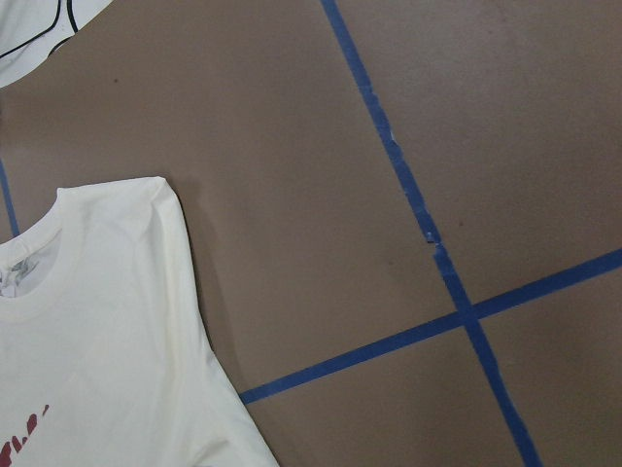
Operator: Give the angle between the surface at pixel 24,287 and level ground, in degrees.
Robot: 1
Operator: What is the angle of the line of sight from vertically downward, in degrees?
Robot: 24
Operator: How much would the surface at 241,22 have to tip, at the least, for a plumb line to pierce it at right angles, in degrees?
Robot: 0
